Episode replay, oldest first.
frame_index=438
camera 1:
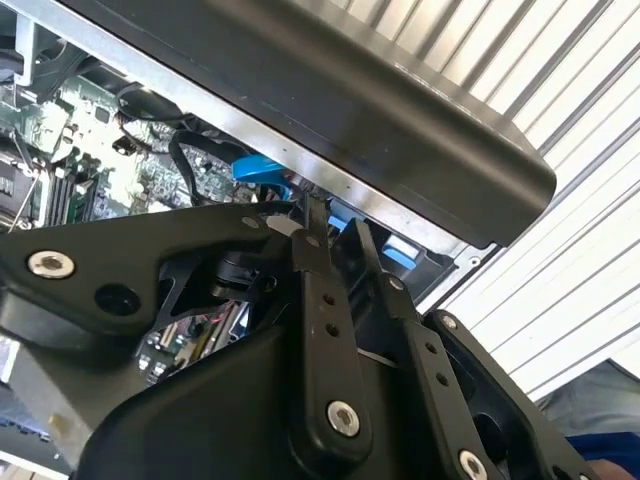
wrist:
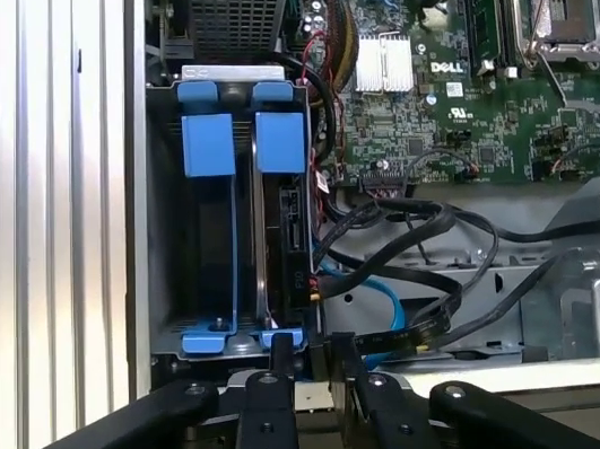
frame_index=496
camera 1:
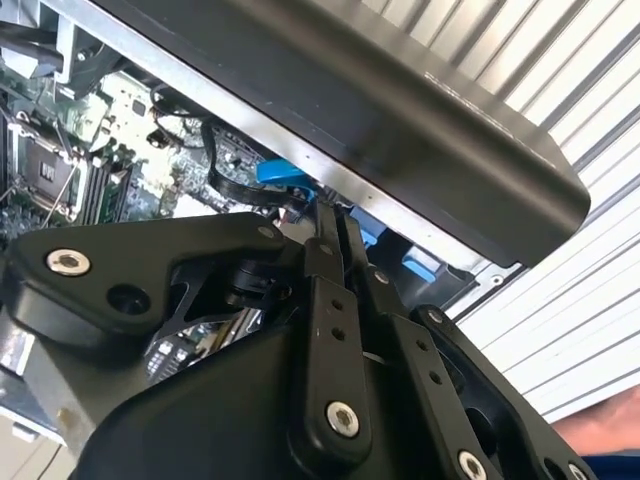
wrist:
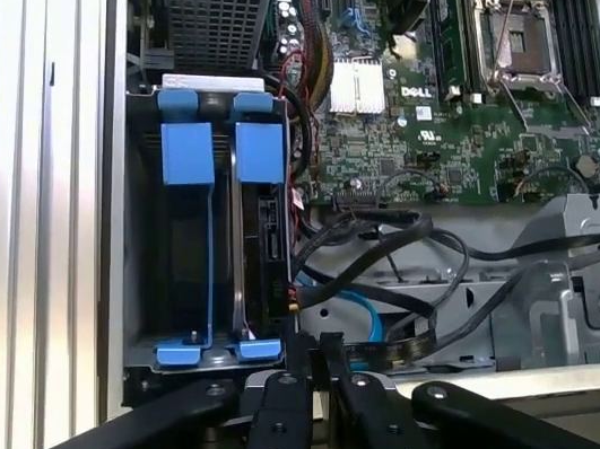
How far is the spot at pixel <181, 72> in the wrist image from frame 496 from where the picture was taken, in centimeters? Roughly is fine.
29 centimetres.
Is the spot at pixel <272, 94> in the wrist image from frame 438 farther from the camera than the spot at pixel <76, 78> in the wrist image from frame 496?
No.
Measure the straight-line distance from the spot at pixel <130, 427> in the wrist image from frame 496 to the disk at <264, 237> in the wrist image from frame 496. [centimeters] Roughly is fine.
11 centimetres.
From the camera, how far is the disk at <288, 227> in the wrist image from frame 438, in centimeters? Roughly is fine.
19 centimetres.
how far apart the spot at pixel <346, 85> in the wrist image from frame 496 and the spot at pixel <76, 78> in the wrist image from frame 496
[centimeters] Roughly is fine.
21 centimetres.
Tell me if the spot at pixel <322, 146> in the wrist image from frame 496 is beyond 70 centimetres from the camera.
No.
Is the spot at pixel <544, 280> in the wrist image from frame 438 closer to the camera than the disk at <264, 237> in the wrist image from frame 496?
No.
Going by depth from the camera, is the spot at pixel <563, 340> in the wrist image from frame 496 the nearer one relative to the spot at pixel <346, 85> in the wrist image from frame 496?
Yes.
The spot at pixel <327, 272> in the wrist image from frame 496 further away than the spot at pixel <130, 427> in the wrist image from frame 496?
Yes.
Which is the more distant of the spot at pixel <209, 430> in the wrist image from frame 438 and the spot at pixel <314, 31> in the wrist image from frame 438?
The spot at pixel <314, 31> in the wrist image from frame 438.
